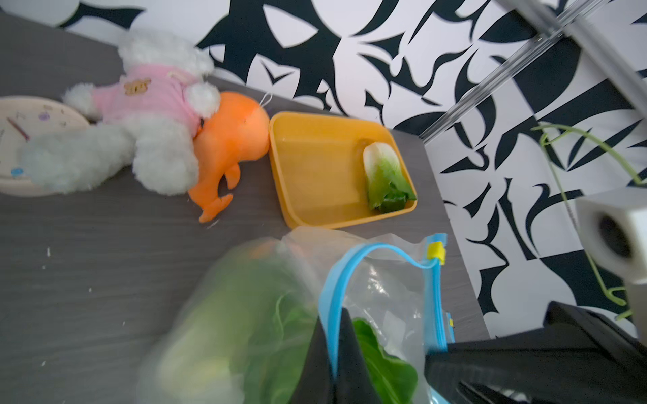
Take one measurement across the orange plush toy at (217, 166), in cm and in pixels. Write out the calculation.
Physical span ≈ 19.3 cm
Edge pixels: (196, 203), (256, 102)
Span in pixels = √((256 - 196)² + (203 - 102)²) = 117 px
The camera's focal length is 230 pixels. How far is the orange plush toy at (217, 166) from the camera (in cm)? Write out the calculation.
Distance = focal length · physical span / span in pixels = 230 · 19.3 / 117 = 37.9 cm
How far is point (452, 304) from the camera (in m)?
0.577
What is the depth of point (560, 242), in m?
0.535
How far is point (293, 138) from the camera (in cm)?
53.0
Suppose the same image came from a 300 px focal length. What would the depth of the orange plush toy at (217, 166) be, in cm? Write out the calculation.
Distance = focal length · physical span / span in pixels = 300 · 19.3 / 117 = 49.5 cm
